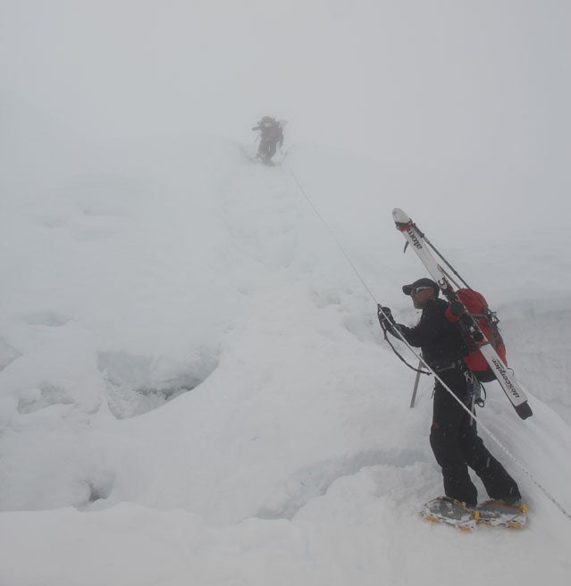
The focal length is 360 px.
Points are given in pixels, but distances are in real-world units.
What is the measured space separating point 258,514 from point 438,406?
2007 millimetres

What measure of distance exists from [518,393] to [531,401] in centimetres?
125

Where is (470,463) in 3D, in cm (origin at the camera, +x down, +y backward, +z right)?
(157, -330, 171)

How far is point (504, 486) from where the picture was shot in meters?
3.17

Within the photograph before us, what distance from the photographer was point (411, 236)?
4.64 metres

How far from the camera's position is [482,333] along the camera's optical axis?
11.1 feet

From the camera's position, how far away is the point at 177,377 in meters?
5.24

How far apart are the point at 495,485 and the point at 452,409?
0.70 meters

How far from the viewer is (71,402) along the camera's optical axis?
4656 millimetres

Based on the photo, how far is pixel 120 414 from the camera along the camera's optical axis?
16.0ft

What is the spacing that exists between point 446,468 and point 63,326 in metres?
5.28

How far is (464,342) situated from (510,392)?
0.61 m

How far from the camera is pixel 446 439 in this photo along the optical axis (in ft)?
11.0

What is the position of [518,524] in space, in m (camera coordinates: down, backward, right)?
(1.86, -2.87, 1.87)

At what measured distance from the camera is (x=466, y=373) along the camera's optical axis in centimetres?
352

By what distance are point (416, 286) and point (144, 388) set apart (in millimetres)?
3968

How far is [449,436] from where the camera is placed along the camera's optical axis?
132 inches

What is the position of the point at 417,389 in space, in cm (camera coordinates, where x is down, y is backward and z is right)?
(125, -462, 171)
